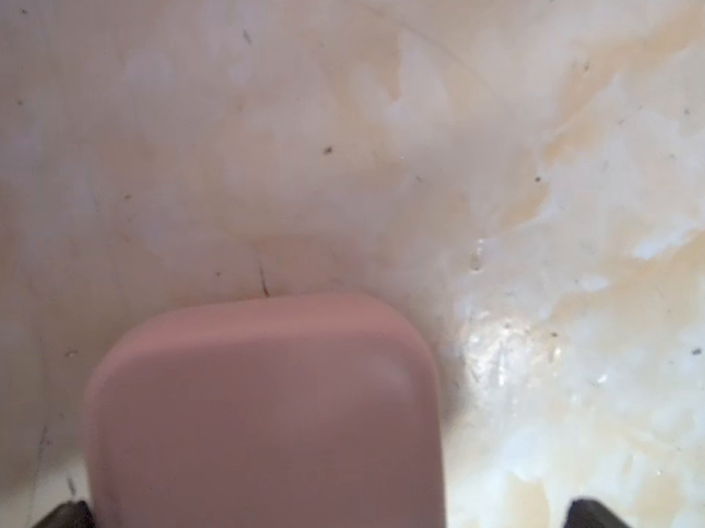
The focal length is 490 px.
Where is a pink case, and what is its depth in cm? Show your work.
Pixel: (266, 469)
Endpoints: (94, 508), (442, 490)
Size in pixels = √((442 − 94)² + (508 − 490)²) = 348 px
Real size ≈ 6.7 cm
Depth = focal length × real size / size in pixels = 490 × 6.7 / 348 = 9.4 cm
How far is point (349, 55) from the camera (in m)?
0.112
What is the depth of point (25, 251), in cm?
11.4
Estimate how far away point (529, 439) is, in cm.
12.9
